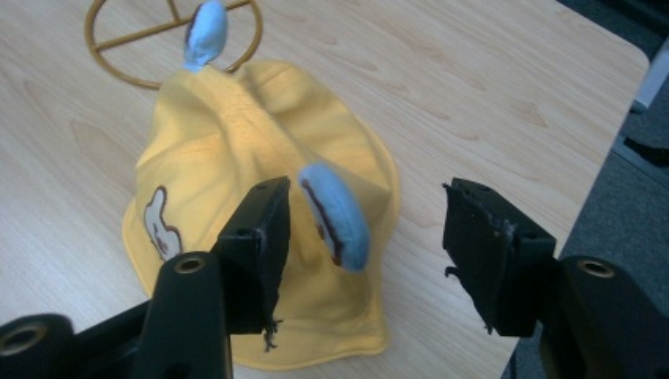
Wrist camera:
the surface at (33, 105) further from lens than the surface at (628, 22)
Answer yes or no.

No.

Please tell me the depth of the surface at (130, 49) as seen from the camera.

Relative to the camera, the surface at (130, 49) sits at a depth of 31.1 centimeters.

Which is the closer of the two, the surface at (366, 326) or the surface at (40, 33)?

In the depth comparison of the surface at (366, 326) and the surface at (40, 33), the closer one is the surface at (366, 326).

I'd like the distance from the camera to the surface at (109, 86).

Along the camera's viewing axis, the surface at (109, 86) is 29.4 centimeters out.

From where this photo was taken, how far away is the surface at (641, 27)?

The range from the camera to the surface at (641, 27) is 129.2 centimeters.

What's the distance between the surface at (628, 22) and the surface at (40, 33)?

The distance of the surface at (628, 22) from the surface at (40, 33) is about 177.5 centimeters.

